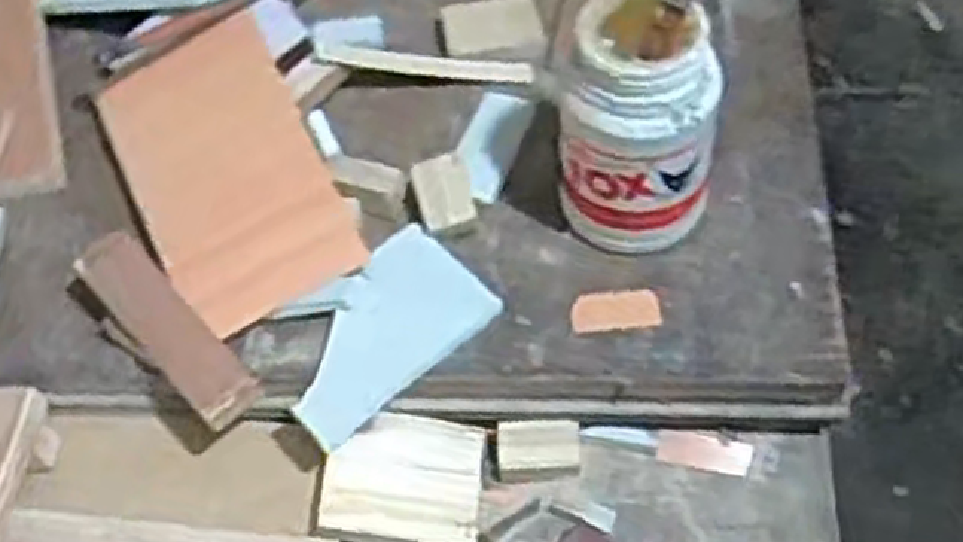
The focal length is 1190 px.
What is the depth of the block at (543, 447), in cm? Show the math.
Opposite edges: (494, 448), (581, 448)
Actual size ≈ 4.6 cm
Apparent size = 581 - 494 = 87 px
Depth = focal length × actual size / apparent size = 1190 × 4.6 / 87 = 62.9 cm
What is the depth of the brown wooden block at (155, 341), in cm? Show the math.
Opposite edges: (87, 245), (237, 420)
Actual size ≈ 11.6 cm
Apparent size = √((237 - 87)² + (420 - 245)²) = 230 px
Depth = focal length × actual size / apparent size = 1190 × 11.6 / 230 = 60.0 cm
